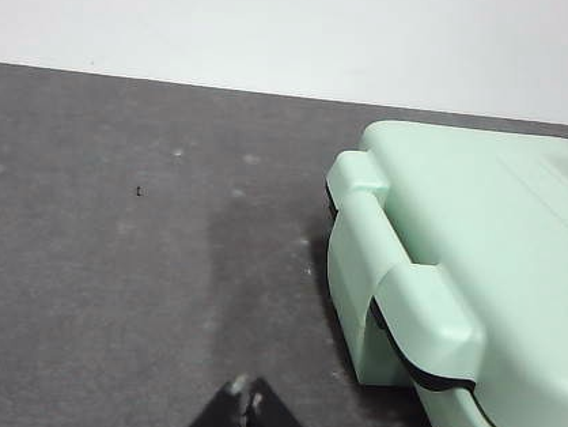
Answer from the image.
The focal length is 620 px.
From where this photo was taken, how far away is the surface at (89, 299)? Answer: 33.3 centimetres
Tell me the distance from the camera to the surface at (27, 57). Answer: 66.4 centimetres
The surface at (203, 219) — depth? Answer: 43.4 centimetres
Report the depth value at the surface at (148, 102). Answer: 63.0 centimetres
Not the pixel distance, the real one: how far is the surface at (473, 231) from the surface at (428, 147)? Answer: 10.1 centimetres
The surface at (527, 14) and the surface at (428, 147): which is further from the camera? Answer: the surface at (527, 14)
